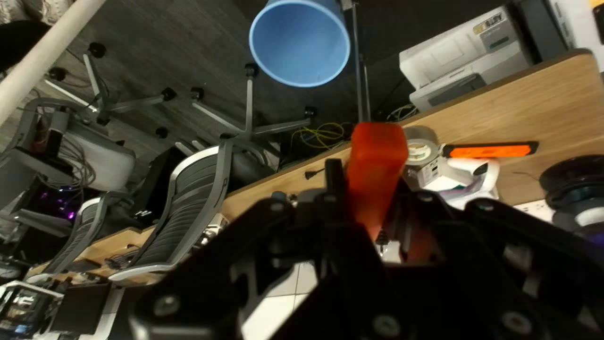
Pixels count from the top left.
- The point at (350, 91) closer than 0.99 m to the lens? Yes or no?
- no
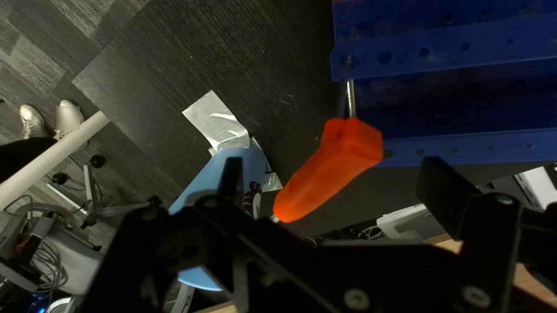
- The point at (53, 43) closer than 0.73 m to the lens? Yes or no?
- no
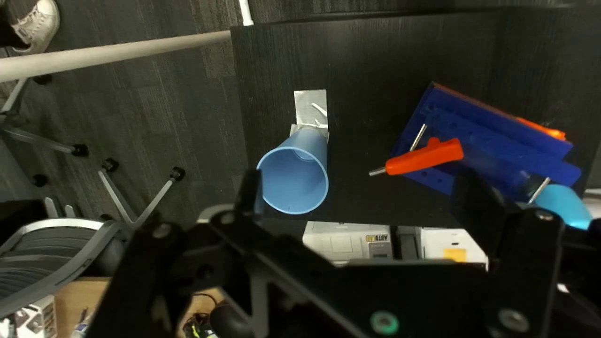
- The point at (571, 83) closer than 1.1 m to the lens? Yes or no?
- yes
